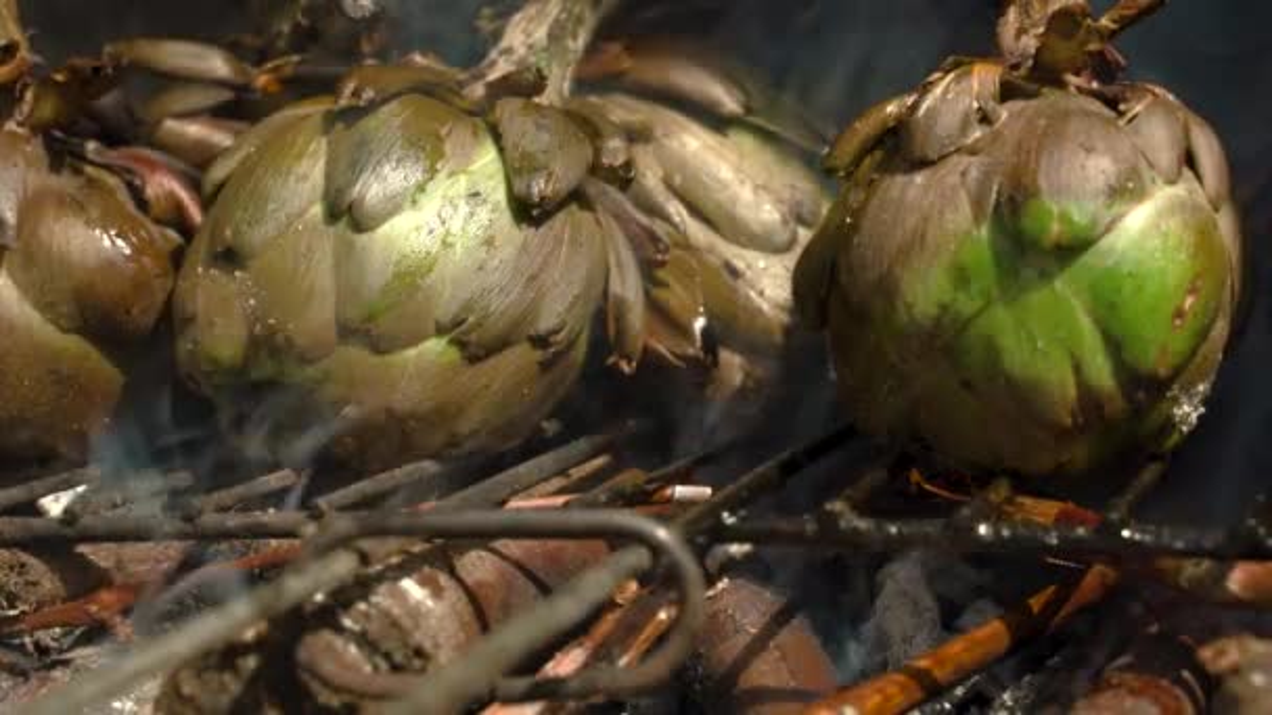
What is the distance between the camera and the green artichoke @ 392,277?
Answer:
Roughly 19.3 in
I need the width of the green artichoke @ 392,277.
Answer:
Roughly 3.7 in
